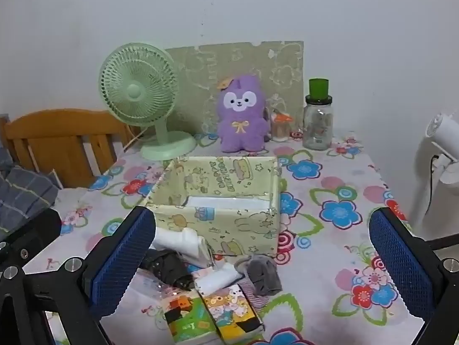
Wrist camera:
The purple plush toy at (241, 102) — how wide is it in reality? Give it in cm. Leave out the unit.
12.8
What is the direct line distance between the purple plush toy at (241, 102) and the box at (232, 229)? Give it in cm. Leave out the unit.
42.7
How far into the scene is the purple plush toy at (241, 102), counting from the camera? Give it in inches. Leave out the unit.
27.9
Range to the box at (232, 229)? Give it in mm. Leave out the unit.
345
